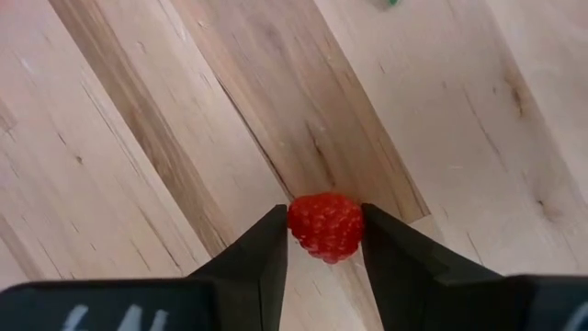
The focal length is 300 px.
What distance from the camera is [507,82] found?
0.088 m

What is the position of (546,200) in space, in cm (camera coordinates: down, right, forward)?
(1.1, 7.8, 9.3)

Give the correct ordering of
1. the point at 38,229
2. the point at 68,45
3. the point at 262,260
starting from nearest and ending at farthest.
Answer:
the point at 262,260, the point at 68,45, the point at 38,229

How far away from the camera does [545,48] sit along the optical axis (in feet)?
0.276

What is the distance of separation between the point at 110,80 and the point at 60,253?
8.8 centimetres

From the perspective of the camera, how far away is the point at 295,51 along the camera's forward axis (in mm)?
98

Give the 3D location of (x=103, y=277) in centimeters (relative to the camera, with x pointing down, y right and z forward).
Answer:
(5.2, -9.2, 13.8)

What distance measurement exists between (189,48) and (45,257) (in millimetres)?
124

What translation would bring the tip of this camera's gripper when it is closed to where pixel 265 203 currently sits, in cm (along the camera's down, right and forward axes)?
(-0.4, -2.4, 0.3)

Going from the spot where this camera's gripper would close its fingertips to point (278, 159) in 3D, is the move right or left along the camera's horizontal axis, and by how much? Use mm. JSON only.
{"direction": "left", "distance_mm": 18}

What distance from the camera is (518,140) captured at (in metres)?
0.091

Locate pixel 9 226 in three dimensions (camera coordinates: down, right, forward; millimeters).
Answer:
(29, -139, 141)

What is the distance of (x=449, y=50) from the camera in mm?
89

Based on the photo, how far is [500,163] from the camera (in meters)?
0.093

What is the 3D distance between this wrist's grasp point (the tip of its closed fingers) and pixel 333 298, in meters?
0.033

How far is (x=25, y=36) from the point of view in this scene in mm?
117

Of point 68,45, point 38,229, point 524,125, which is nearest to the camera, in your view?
point 524,125

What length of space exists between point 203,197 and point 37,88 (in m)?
0.083

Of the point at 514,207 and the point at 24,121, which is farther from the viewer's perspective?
the point at 24,121

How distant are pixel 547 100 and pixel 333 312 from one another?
0.333 ft

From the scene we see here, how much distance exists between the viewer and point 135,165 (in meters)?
0.120

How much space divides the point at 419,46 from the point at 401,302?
7.3cm

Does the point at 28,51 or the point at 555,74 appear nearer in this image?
the point at 555,74

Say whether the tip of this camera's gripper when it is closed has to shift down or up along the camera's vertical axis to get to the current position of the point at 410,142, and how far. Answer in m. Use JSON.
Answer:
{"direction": "up", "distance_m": 0.026}

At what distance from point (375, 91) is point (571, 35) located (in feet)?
0.180

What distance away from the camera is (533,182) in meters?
0.093

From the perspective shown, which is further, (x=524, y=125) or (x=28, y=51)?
(x=28, y=51)
